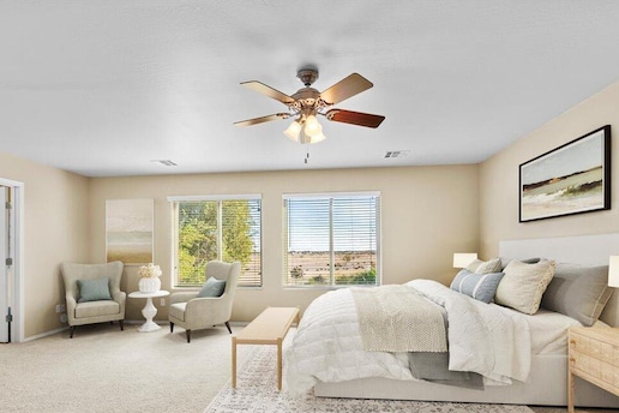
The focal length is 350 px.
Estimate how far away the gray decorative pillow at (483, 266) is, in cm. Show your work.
Opposite edges: (464, 267), (502, 265)
Actual size ~ 39.6 cm
Apparent size = sqrt((502 - 464)**2 + (267 - 265)**2) = 38 px
Distance from the camera = focal length * actual size / apparent size = 350 * 39.6 / 38 = 364.7 cm
